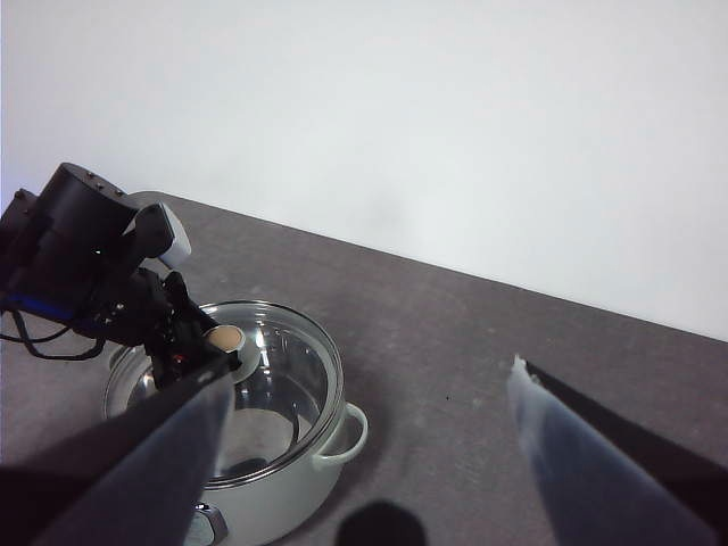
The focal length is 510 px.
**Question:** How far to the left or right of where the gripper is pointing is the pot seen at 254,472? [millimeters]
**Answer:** left by 104

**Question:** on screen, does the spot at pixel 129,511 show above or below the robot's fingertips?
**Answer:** below

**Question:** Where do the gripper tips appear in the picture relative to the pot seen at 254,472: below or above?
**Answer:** above

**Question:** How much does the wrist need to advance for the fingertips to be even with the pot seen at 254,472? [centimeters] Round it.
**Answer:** 24

